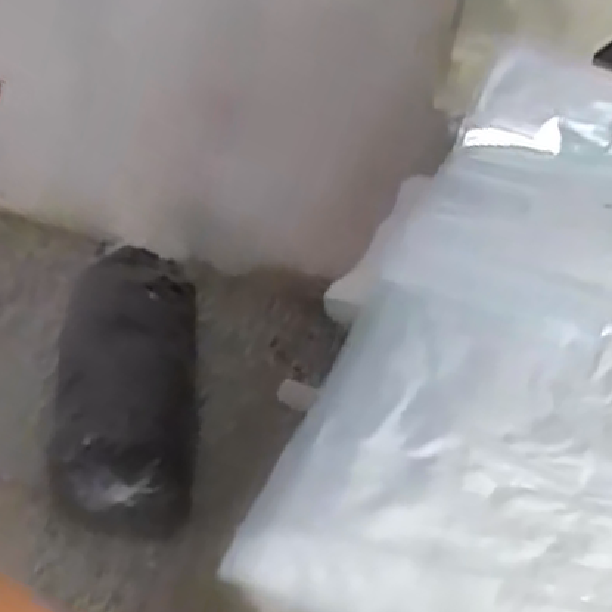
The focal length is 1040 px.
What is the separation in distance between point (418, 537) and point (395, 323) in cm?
22.2

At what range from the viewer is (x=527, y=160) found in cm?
106.7

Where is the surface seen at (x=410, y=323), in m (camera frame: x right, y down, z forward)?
(0.091, 0.017, 0.920)

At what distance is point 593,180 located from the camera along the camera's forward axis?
1056 millimetres

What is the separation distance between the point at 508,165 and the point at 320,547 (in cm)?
47.3

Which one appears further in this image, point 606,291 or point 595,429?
point 606,291

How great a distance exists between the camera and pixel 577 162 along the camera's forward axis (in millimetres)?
1066

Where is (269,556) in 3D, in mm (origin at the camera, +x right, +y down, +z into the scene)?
(-27, 186, 761)

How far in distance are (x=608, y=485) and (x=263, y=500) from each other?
26.5cm

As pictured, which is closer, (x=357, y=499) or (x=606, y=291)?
(x=357, y=499)

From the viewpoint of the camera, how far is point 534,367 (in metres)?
0.877

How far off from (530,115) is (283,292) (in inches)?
29.88

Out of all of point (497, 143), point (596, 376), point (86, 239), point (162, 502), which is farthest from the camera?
point (86, 239)

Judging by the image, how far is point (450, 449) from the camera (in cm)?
81.0

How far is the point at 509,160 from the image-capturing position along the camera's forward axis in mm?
1062

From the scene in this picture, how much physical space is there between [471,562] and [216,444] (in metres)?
0.992

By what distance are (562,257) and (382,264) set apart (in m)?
0.159

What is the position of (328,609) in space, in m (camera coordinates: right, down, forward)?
(0.016, 0.216, 0.727)

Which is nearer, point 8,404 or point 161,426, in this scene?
point 161,426

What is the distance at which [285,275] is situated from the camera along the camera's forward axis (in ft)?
5.867

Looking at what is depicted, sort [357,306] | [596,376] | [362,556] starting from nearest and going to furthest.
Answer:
[362,556] → [596,376] → [357,306]

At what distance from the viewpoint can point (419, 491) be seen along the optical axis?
790mm

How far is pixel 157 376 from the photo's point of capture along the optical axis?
149.4 cm
